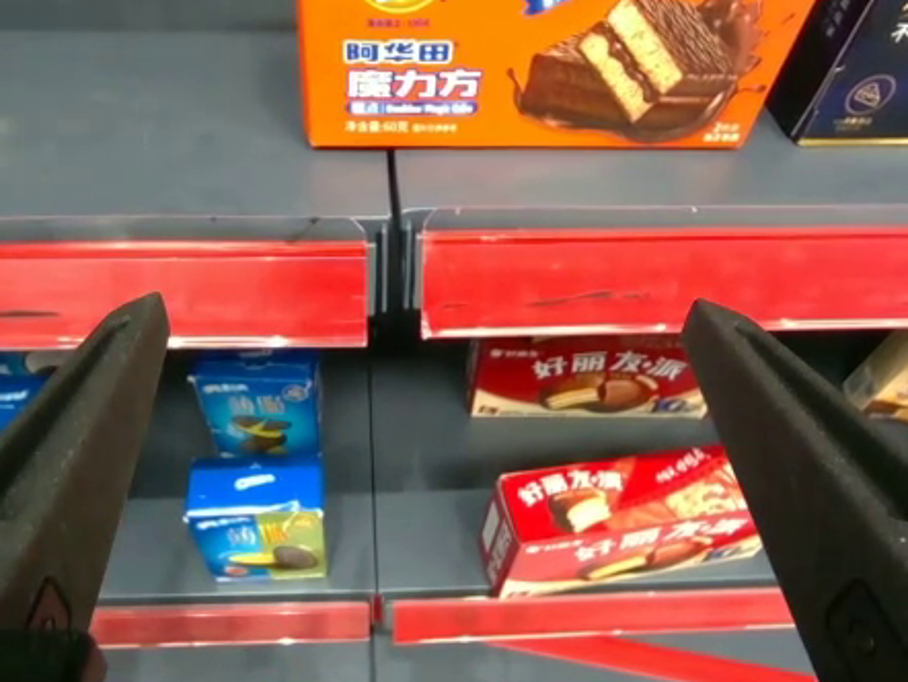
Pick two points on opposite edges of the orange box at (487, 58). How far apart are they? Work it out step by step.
True size ≈ 17.1 cm
Edges: (303, 58), (783, 58)
Size in the image = 783 - 303 = 480 px
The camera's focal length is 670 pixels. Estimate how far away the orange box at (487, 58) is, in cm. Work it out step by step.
Distance from the camera = focal length × true size / size in the image = 670 × 17.1 / 480 = 23.9 cm
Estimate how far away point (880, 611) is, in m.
0.074
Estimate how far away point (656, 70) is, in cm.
24.1
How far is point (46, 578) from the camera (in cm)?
7.6
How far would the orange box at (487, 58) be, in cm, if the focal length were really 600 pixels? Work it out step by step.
Distance from the camera = focal length × true size / size in the image = 600 × 17.1 / 480 = 21.4 cm
